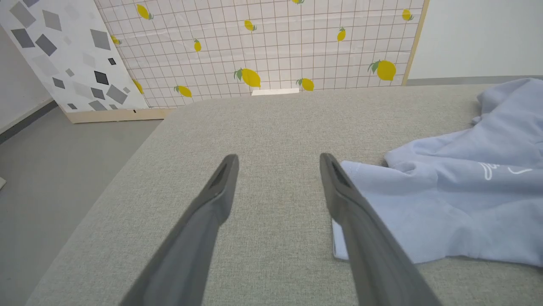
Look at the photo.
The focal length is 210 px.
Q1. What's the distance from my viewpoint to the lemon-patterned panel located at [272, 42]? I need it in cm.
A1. 84.0 centimeters

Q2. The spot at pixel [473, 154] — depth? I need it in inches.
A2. 9.4 inches

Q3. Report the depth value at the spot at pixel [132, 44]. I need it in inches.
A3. 34.5 inches

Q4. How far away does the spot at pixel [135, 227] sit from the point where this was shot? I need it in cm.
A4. 23.8 centimeters

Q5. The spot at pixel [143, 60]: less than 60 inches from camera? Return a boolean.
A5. true

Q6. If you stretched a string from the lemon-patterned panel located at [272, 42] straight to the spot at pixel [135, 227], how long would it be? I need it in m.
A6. 0.810 meters

